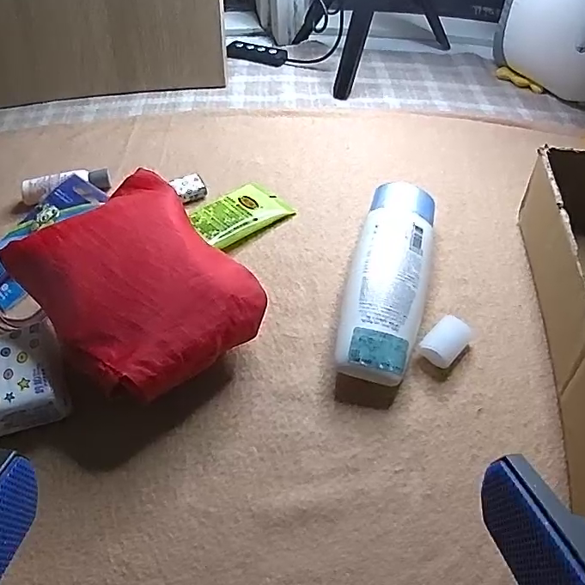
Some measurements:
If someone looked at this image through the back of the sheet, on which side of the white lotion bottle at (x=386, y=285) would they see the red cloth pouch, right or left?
right
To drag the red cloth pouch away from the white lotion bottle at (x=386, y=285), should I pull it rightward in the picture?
no
